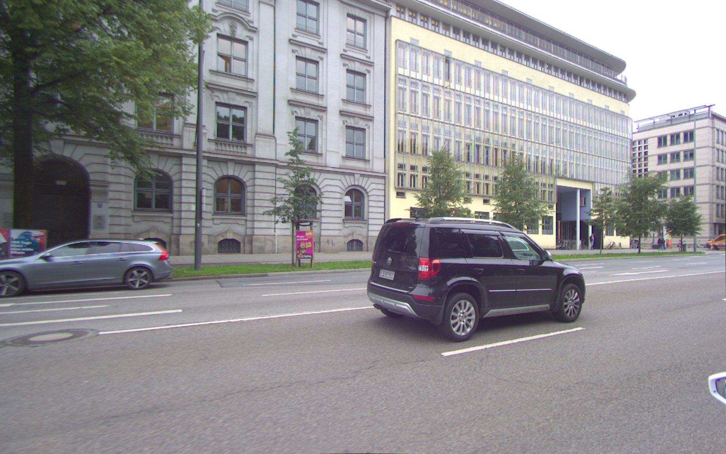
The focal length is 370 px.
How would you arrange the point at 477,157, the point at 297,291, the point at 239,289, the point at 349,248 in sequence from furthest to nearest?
the point at 477,157 > the point at 239,289 > the point at 297,291 > the point at 349,248

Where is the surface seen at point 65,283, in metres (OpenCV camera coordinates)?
(-7.96, 1.36, 9.86)

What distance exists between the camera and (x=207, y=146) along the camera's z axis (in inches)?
908

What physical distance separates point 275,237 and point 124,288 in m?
15.3

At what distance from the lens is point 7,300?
7.60 metres

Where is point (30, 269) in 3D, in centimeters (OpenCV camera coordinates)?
(-861, 98, 955)

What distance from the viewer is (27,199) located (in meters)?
12.2

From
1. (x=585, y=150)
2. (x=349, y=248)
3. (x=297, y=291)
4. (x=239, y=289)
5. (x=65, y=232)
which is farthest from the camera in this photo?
(x=585, y=150)

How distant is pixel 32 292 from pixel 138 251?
243 centimetres

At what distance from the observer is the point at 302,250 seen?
16.8 meters

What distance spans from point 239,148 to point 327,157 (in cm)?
623

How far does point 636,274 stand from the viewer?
1269cm

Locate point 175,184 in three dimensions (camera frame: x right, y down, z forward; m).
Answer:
(-11.28, -2.60, 22.08)

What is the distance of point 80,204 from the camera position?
2033cm

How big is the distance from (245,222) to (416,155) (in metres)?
15.1

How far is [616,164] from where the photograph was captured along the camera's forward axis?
47.8m

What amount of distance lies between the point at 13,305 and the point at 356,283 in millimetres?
7160

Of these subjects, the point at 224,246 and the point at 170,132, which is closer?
the point at 170,132

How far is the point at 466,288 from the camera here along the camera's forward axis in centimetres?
519

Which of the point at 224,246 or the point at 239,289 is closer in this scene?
the point at 239,289

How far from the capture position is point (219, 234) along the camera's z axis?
23444mm

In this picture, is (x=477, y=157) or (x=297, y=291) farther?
(x=477, y=157)

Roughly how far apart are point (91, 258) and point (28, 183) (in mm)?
4644
